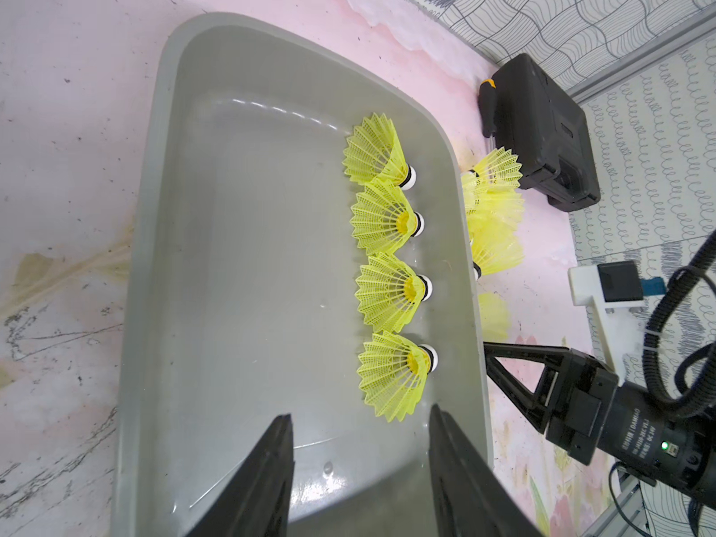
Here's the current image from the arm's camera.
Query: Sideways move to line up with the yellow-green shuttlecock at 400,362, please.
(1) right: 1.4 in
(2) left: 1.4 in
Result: 1
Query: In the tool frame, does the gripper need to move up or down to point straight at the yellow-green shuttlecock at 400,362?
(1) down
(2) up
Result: 1
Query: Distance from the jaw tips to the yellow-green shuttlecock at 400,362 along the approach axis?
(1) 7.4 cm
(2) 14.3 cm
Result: 2
